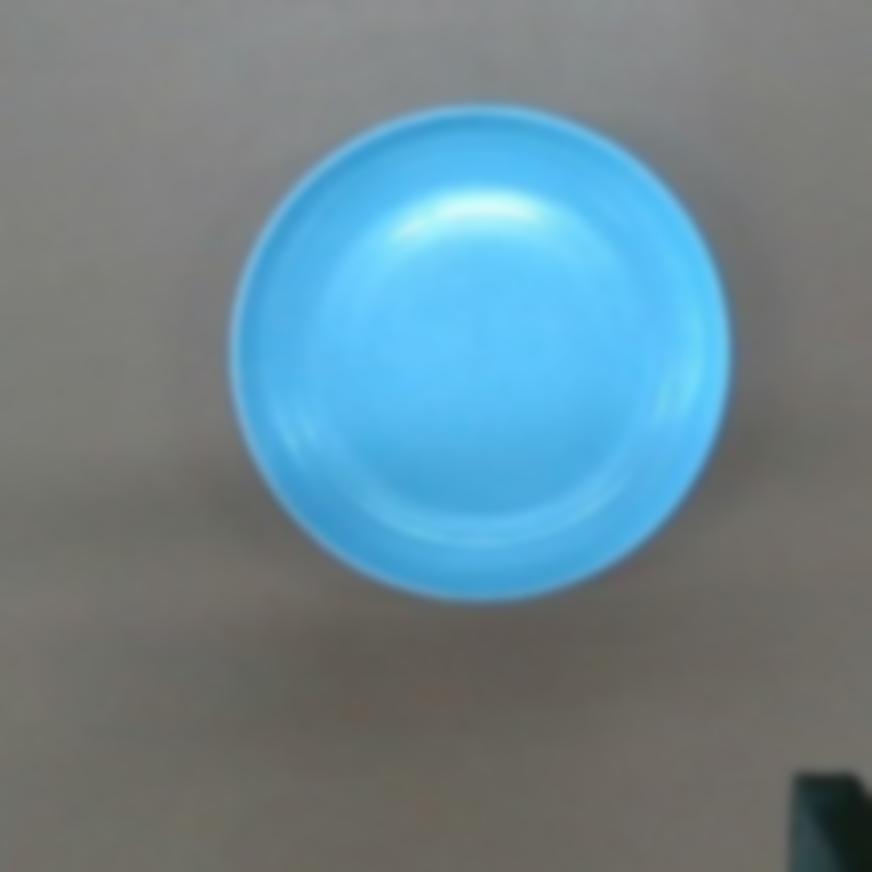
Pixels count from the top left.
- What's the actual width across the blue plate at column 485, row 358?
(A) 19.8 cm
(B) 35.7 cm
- (A)
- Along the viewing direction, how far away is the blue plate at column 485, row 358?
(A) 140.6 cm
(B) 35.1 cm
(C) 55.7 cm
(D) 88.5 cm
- (C)
